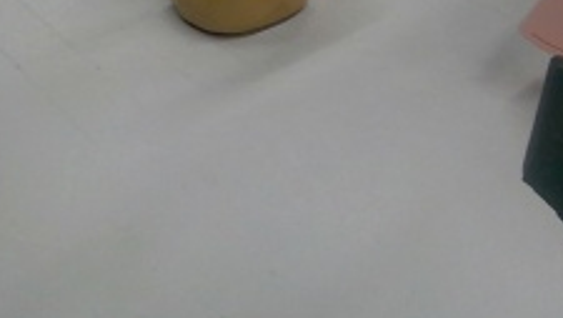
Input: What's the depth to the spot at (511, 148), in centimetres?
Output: Around 24.3 cm
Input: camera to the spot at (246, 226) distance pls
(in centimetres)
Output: Around 19.8 cm
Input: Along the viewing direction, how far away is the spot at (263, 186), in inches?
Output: Around 8.4 in
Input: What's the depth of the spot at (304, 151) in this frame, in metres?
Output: Around 0.230 m
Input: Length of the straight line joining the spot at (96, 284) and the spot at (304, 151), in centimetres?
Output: Around 9.8 cm
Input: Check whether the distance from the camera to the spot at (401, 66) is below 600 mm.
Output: Yes
